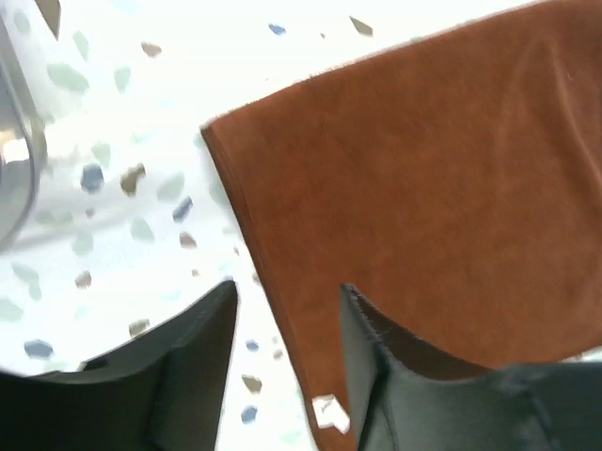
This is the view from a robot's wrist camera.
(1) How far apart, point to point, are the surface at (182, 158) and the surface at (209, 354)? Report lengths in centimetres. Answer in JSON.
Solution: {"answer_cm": 15.2}
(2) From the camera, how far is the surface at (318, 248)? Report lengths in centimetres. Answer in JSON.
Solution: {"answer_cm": 25.0}
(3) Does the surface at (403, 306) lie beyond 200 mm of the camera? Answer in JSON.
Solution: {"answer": true}
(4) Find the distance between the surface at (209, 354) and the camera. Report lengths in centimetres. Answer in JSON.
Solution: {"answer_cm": 10.2}
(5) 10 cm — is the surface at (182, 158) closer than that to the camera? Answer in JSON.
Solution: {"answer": false}
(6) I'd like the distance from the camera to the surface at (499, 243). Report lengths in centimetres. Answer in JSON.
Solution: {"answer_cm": 28.0}
